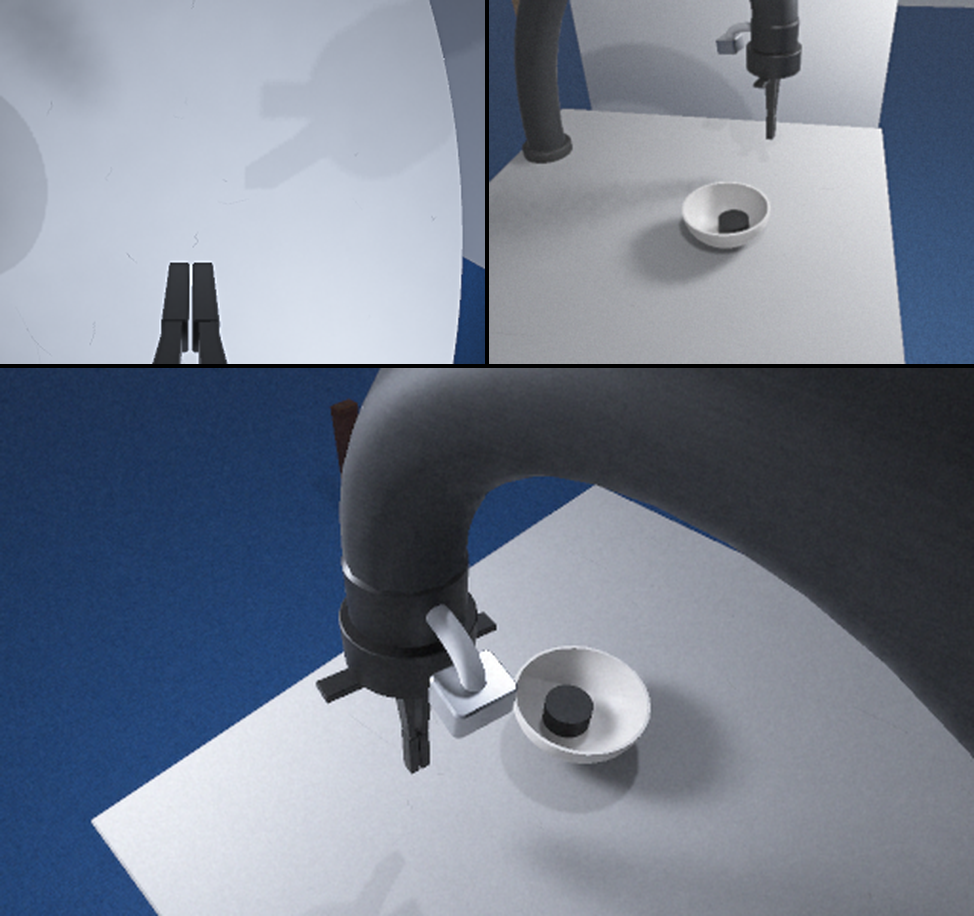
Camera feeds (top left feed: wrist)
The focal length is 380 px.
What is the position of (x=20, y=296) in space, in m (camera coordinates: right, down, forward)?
(-0.143, 0.078, 0.212)

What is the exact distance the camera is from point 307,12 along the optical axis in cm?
21.0

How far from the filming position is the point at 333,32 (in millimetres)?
215

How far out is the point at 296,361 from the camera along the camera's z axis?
9.95 inches

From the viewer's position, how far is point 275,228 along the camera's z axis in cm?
23.0

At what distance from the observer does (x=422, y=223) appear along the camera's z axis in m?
0.249

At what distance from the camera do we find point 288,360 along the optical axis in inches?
9.90

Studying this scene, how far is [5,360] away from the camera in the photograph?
21.9 centimetres

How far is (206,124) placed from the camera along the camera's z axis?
212 mm

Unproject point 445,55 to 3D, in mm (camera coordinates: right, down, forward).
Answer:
(260, -150, 415)

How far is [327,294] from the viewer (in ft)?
0.805

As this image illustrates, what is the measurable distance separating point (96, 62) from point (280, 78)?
10.6 cm

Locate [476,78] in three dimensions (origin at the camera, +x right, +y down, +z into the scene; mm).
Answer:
(274, -111, 373)
